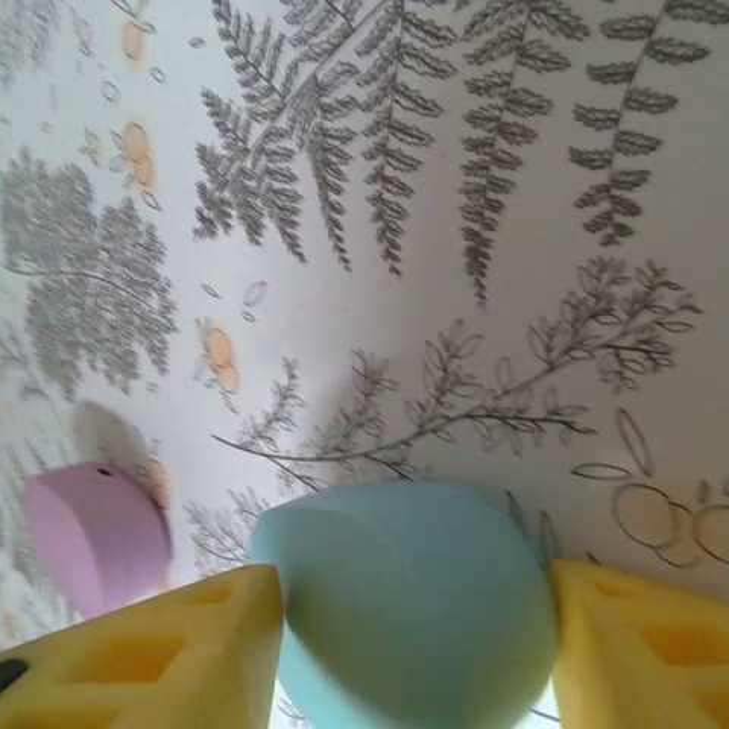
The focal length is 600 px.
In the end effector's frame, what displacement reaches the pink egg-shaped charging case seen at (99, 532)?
Left 8.9 centimeters, down 4.5 centimeters, forward 6.5 centimeters.

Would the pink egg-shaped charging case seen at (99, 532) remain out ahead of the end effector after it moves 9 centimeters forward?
No.

